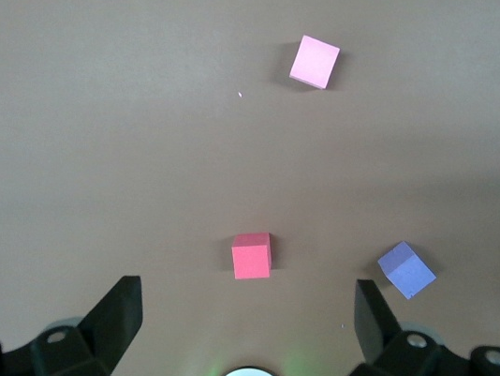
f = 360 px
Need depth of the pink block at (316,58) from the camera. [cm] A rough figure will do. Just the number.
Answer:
55
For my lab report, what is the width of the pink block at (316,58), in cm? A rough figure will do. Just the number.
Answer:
6
